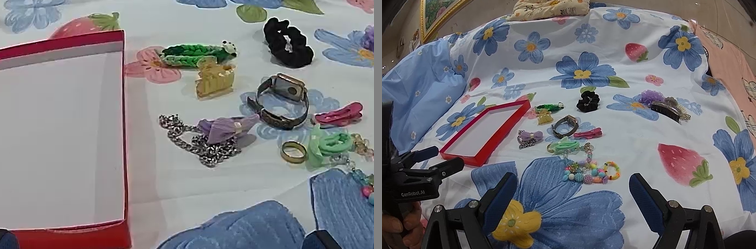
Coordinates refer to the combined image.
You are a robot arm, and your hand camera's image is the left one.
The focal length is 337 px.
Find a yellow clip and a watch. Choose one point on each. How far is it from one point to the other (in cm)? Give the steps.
Yellow clip: at (214, 81), depth ≈ 33.1 cm
Watch: at (281, 100), depth ≈ 33.0 cm
Gap across the image ≈ 7.3 cm
Depth gap = 33.1 − 33.0 = 0.1 cm
Straight-line distance = √(gap across the image² + depth gap²) = √(7.3² + 0.1²) = 7.3 cm
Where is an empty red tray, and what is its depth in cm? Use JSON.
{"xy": [22, 151], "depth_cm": 28.4}
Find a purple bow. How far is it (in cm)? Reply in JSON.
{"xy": [212, 135], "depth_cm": 27.1}
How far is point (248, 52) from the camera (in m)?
0.391
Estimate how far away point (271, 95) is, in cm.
33.6
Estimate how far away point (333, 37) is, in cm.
44.6
